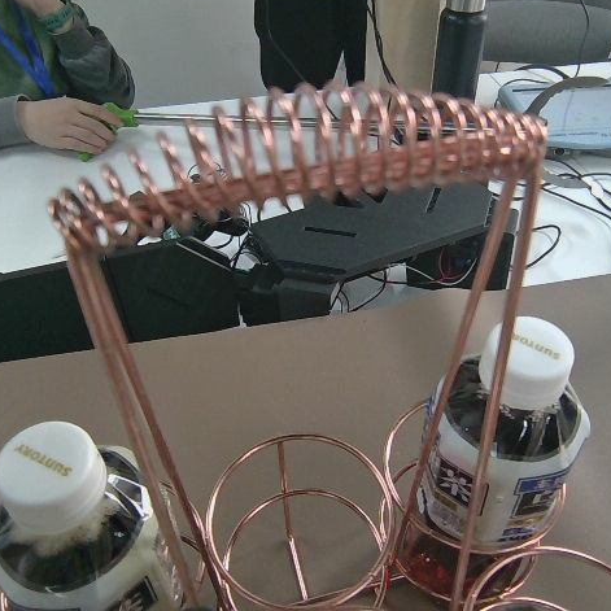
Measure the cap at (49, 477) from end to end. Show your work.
Real span ≈ 3.4 cm
Opposite edges: (26, 430), (74, 526)
Span in pixels = √((74 − 26)² + (526 − 430)²) = 107 px
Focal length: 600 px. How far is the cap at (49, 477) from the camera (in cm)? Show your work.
Distance = focal length × real span ÷ span in pixels = 600 × 3.4 ÷ 107 = 19.1 cm
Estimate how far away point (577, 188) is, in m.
0.864
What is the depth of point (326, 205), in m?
0.624
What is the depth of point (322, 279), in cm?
54.3
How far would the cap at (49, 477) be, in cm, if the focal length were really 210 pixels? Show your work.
Distance = focal length × real span ÷ span in pixels = 210 × 3.4 ÷ 107 = 6.7 cm
